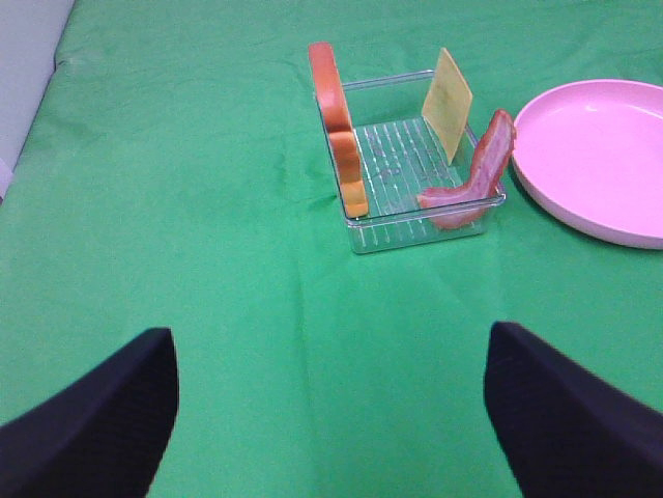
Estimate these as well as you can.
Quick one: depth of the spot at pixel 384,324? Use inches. 15.9 in
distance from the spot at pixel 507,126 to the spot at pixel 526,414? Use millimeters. 341 mm
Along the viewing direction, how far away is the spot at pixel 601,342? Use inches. 15.0 in
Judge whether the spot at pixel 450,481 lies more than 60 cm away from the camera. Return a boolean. False
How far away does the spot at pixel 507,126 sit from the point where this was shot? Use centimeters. 40.5 cm
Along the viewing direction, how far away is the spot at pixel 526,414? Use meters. 0.100 m
